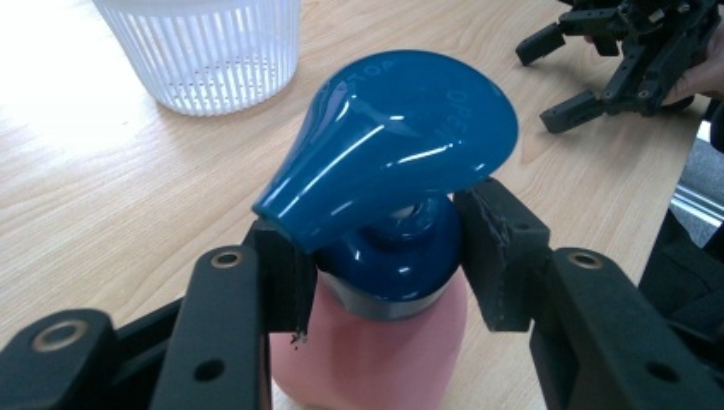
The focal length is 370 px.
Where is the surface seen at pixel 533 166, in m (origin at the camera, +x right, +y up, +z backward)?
(0.132, 0.030, -0.285)

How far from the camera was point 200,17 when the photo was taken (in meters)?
0.224

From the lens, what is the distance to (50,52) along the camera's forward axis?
0.327 metres

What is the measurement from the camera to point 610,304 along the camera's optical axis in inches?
2.38

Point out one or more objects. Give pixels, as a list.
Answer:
- pink bottle (376, 351)

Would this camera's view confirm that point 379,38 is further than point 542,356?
Yes

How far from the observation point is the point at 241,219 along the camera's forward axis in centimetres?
24.0

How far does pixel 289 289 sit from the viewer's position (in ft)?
0.260

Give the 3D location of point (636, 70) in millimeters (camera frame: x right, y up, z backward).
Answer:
(199, 98, -267)

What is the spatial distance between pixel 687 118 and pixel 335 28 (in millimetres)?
341

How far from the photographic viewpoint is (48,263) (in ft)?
0.698

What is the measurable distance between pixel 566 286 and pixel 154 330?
2.97 inches

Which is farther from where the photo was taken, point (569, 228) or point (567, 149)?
point (567, 149)

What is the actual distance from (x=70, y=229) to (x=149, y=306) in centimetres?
7.8

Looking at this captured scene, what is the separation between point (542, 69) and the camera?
366 millimetres

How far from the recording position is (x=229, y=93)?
10.79 inches

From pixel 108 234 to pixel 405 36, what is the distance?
31.9cm
